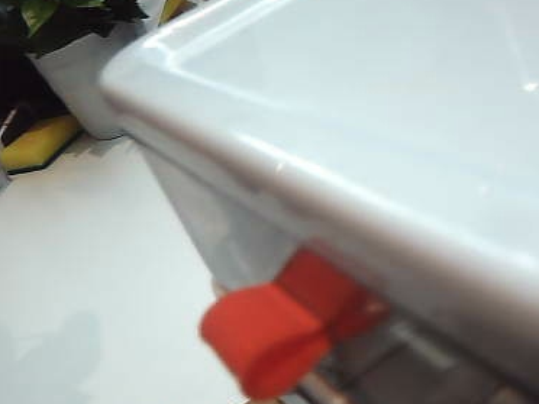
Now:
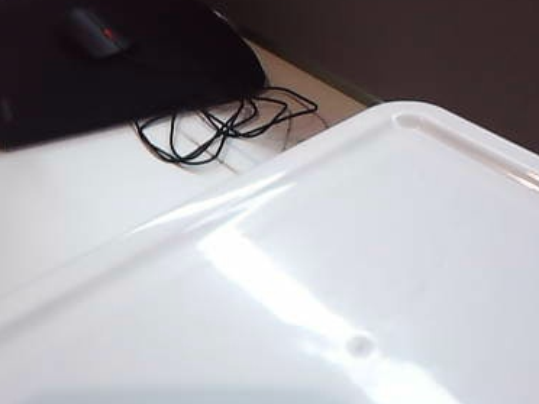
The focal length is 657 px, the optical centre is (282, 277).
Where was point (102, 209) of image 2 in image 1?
hidden
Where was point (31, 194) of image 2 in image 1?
hidden
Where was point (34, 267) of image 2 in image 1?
hidden
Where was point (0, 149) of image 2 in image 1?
hidden
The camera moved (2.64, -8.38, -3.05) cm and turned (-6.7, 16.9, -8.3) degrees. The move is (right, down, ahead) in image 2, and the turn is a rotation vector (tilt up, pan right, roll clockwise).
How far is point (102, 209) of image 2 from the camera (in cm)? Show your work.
In image 1: hidden, so can't triangulate
Depth by eye ~ 57.8 cm
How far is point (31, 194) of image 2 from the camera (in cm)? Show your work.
In image 1: hidden, so can't triangulate
Depth by eye ~ 59.9 cm
